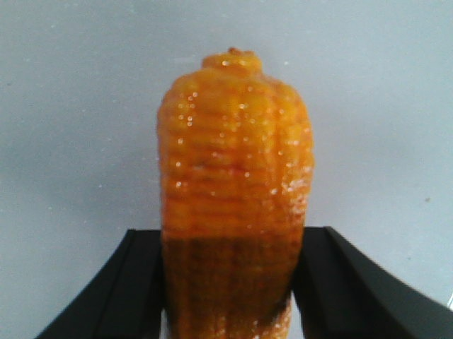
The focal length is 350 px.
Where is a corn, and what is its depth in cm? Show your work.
Position in the image: (236, 162)
Edges: (161, 197), (309, 191)
Size in pixels = √((309 - 161)² + (197 - 191)²) = 148 px
True size ≈ 3.9 cm
Distance from the camera = focal length × true size / size in pixels = 350 × 3.9 / 148 = 9.2 cm
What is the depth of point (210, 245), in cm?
8.8
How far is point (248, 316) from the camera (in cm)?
9.3
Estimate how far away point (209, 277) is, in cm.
9.0
